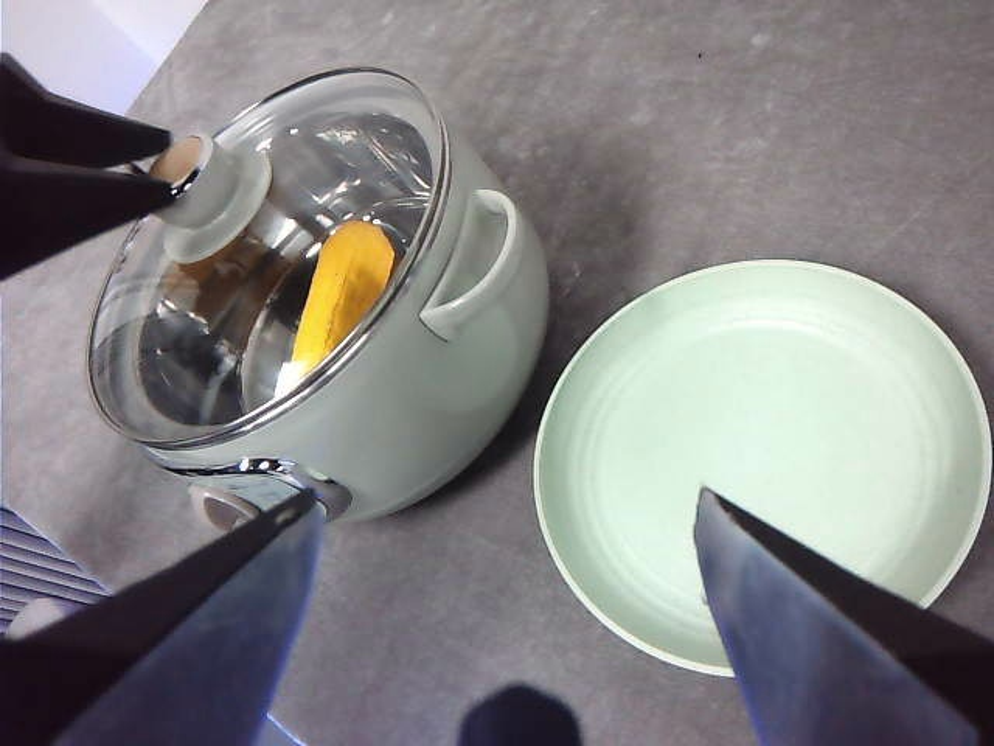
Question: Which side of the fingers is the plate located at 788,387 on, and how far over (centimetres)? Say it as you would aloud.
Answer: Right fourteen centimetres

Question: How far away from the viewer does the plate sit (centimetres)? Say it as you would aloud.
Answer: Thirty-four centimetres

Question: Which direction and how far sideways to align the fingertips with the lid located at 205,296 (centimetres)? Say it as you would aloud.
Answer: Left twenty centimetres

